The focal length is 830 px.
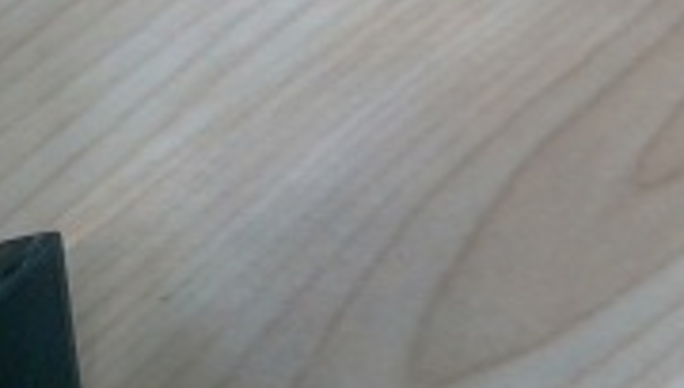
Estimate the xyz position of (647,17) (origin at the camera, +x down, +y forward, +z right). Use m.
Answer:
(-0.026, 0.118, 0.045)

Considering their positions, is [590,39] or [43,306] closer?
[43,306]

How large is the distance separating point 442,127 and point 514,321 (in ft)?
0.09

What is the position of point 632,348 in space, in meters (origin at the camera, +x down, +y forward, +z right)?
(0.018, 0.095, 0.035)

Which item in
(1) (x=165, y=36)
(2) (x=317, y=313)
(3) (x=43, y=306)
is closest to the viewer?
(3) (x=43, y=306)

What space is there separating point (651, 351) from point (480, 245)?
24 millimetres

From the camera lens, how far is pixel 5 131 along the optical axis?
115 mm

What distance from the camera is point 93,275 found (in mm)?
104

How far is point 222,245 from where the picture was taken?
10.5 centimetres

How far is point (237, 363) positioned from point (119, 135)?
3.6 centimetres

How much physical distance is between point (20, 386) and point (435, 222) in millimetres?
52

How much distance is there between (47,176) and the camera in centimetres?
11.1

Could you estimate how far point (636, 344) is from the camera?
0.10 metres

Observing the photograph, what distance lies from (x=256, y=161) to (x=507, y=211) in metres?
0.03

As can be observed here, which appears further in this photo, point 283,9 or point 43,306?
point 283,9

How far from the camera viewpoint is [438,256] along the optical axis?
0.10m

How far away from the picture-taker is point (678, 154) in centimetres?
10.7

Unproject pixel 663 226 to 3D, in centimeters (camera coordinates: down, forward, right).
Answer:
(0.4, 10.3, 4.1)

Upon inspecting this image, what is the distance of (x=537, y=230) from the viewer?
103 millimetres

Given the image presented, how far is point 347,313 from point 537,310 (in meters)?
0.02

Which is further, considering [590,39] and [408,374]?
[590,39]

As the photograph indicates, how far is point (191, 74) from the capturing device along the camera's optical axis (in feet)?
0.39

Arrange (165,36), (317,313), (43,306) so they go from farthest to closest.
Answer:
1. (165,36)
2. (317,313)
3. (43,306)
